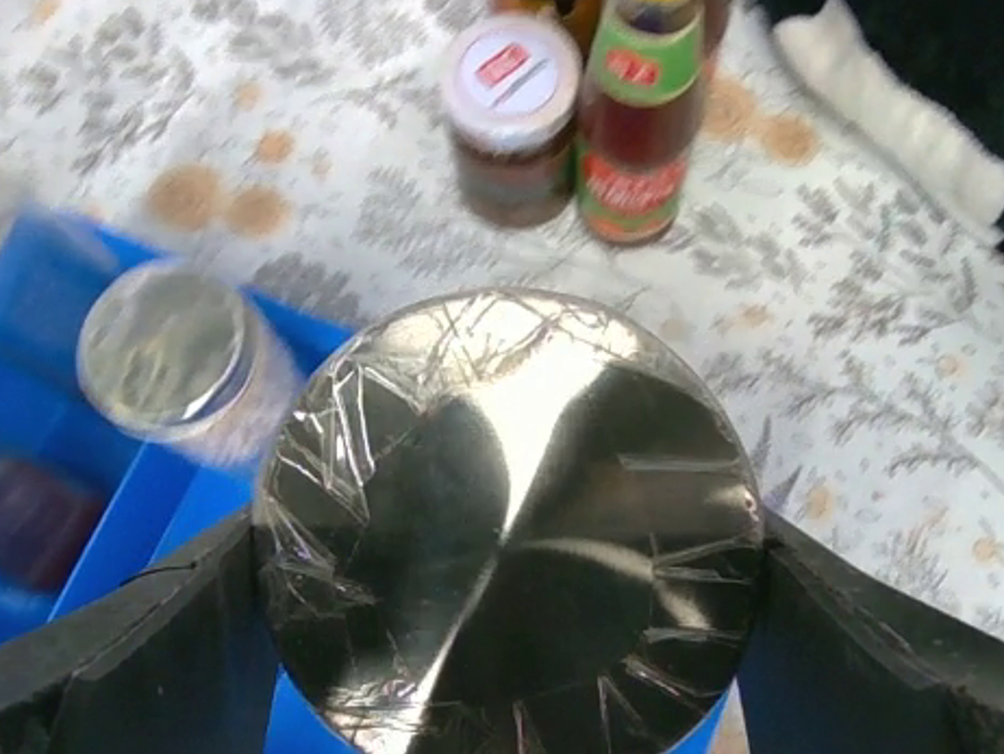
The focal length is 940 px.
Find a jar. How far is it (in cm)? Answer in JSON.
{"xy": [511, 68], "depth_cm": 40.2}
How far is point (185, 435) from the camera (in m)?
0.317
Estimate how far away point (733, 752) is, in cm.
7.4
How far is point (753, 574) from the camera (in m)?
0.120
